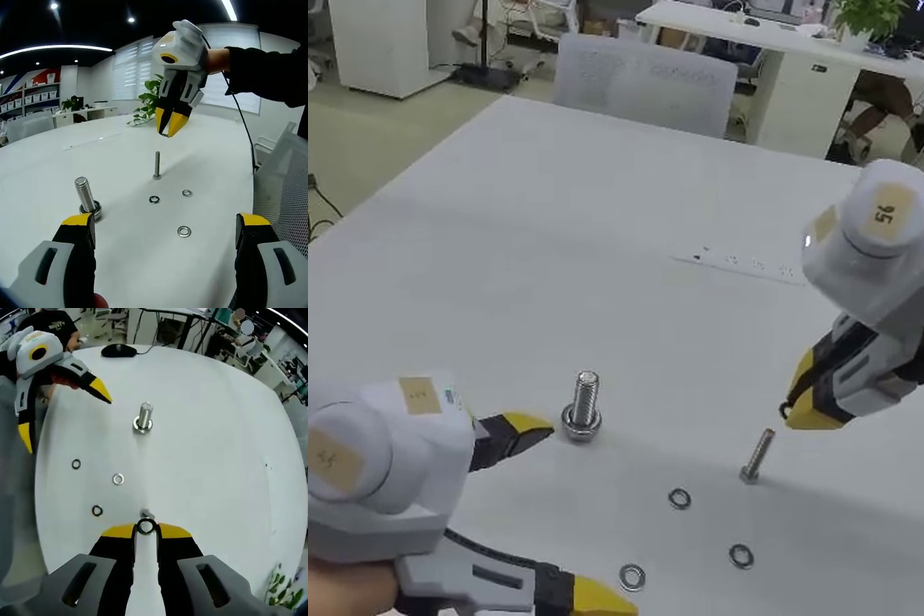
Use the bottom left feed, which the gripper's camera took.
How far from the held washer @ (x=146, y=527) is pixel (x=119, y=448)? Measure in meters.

The 3D distance between pixel (x=119, y=448) and the held washer @ (x=146, y=527) comes to 0.144 m.

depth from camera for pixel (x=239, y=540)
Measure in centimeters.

Pixel (x=239, y=540) has a depth from the camera of 23.1 cm.

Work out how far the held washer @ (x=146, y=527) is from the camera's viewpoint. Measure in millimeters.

In this image, the depth of the held washer @ (x=146, y=527) is roughly 205 mm.

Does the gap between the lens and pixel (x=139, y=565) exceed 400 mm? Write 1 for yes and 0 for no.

0

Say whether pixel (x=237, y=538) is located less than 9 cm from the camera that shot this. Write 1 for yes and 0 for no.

0

